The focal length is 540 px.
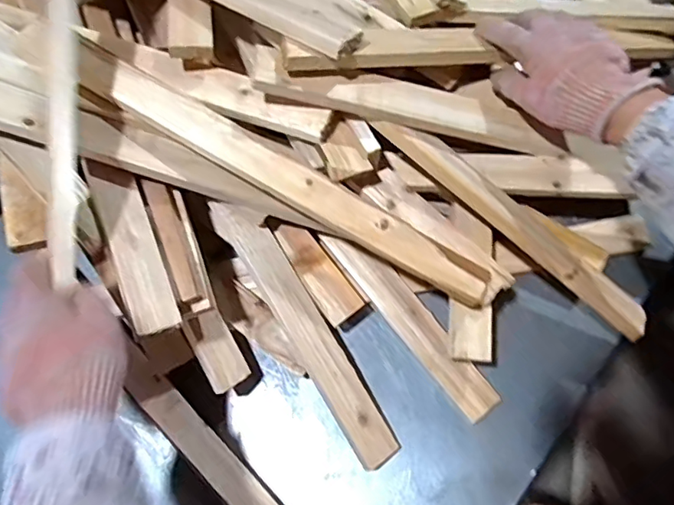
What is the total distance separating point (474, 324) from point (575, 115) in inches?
8.48

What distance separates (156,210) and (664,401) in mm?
1221

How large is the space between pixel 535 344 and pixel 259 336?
302mm

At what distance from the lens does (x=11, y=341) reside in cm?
38.0

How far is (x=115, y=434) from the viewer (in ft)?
1.181

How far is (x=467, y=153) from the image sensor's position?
56.0 centimetres

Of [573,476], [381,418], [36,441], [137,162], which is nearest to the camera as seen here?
[36,441]

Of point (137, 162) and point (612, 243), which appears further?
point (612, 243)

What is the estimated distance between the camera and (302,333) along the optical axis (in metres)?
0.543

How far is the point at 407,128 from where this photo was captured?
1.717 ft

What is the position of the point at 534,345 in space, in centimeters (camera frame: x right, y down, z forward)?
(21.7, 10.2, 58.9)

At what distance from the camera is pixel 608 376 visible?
125.8 centimetres

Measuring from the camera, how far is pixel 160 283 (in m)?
0.475

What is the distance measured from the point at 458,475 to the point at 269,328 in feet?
0.807

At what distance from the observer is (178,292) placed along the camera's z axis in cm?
48.6

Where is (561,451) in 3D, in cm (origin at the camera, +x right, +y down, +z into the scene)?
(49.7, 44.2, 118.9)

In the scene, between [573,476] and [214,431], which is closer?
[214,431]

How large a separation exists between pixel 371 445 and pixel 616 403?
0.964 metres

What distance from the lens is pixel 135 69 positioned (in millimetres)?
496

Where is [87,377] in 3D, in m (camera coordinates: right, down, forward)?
(-0.170, 0.086, 0.366)

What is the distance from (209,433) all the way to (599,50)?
51.7 centimetres

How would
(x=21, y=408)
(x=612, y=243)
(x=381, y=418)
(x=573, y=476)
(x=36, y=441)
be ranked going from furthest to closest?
1. (x=573, y=476)
2. (x=612, y=243)
3. (x=381, y=418)
4. (x=21, y=408)
5. (x=36, y=441)
